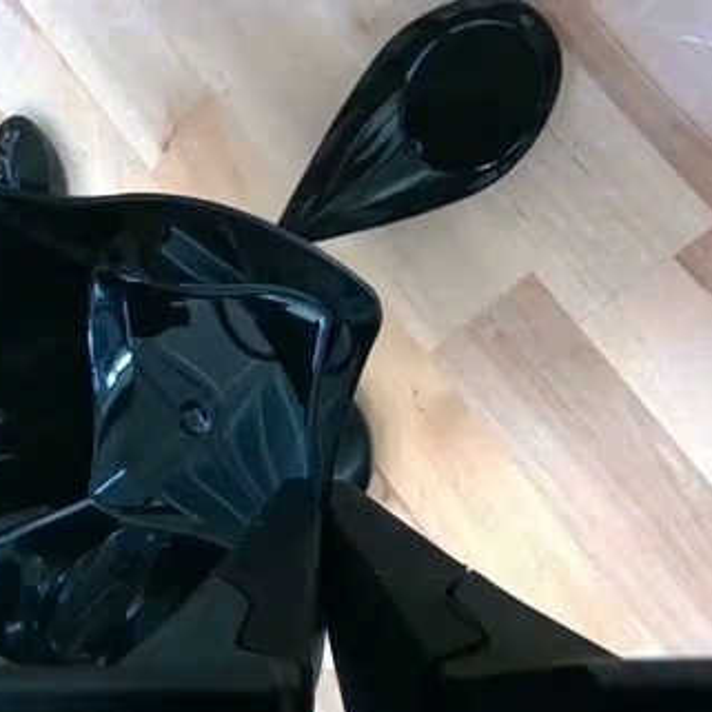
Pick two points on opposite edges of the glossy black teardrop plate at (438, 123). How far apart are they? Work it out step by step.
Real size ~ 4.7 cm
Opposite edges: (357, 85), (498, 176)
Size in pixels = sqrt((498 - 357)**2 + (176 - 85)**2) = 168 px
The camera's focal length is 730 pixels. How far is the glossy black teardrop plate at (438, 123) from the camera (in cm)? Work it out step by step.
Distance = focal length * real size / size in pixels = 730 * 4.7 / 168 = 20.4 cm
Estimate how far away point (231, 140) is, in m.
0.254
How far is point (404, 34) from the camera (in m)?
0.196
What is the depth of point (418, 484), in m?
0.253
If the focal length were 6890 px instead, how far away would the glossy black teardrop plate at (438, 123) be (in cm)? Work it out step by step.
Distance = focal length * real size / size in pixels = 6890 * 4.7 / 168 = 192.8 cm
